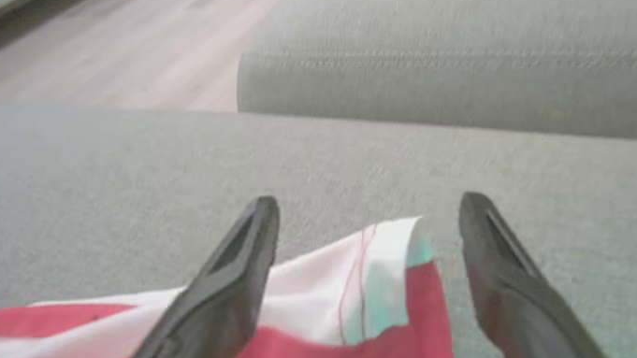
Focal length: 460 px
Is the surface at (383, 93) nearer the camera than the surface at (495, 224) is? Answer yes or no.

no

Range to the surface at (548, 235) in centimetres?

about 15.8 cm

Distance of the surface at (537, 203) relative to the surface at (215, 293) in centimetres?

about 13.6 cm

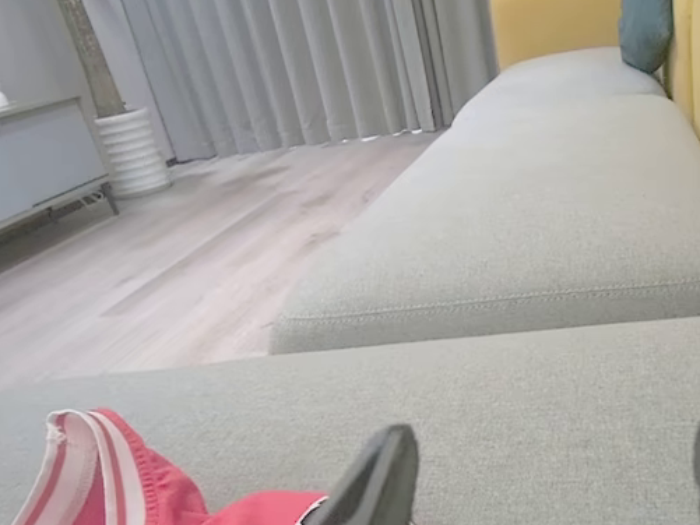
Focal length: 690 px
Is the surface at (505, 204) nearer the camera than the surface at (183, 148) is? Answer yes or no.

yes

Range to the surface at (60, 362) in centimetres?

about 184.5 cm

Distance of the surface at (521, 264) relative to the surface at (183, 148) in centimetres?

about 400.6 cm

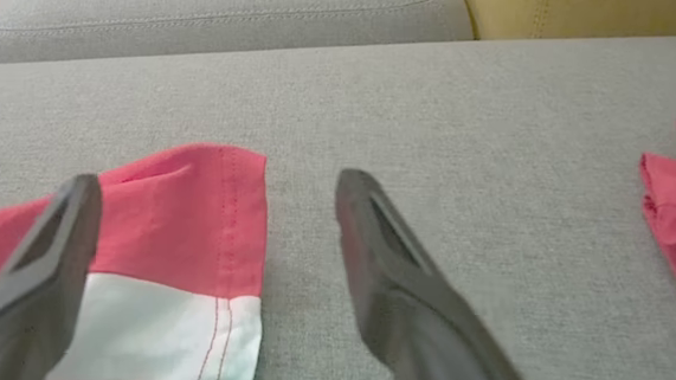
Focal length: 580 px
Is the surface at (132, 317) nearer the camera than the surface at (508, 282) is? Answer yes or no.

yes

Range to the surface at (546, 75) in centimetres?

about 39.4 cm

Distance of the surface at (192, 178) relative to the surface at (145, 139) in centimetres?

about 11.6 cm

